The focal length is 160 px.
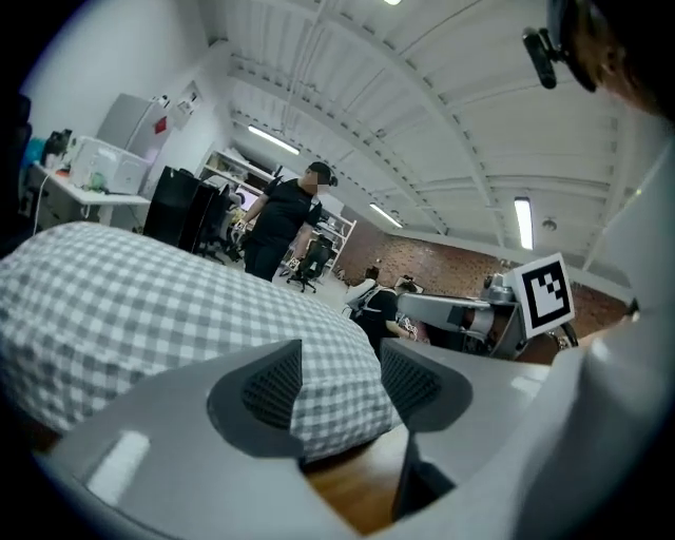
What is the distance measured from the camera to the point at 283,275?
12.368ft
